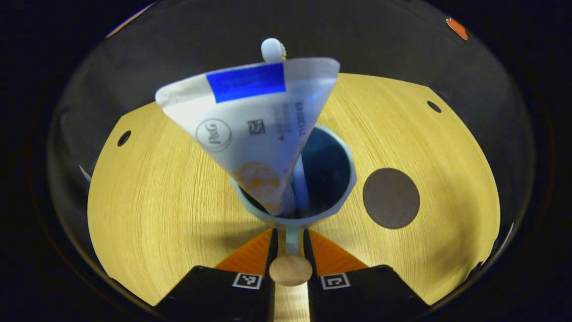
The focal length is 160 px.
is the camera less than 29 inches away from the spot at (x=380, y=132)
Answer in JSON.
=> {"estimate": true}
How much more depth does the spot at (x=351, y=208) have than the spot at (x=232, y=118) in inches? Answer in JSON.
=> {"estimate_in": 6.3}
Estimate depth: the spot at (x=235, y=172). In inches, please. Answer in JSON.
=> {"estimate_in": 2.9}
